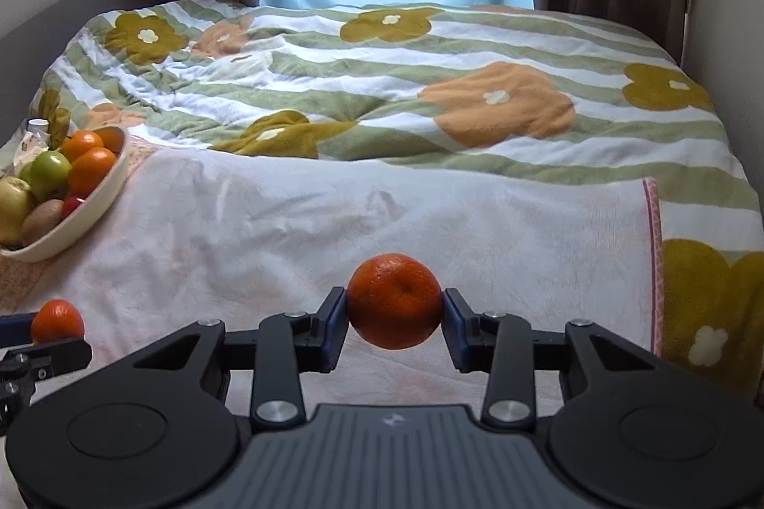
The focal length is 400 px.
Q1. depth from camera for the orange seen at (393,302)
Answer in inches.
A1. approximately 4.8 inches

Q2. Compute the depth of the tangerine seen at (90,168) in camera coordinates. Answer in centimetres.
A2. approximately 28.5 centimetres

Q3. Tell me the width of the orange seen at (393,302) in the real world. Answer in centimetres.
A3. approximately 3.1 centimetres

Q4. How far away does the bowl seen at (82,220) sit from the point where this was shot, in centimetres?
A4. approximately 26.7 centimetres

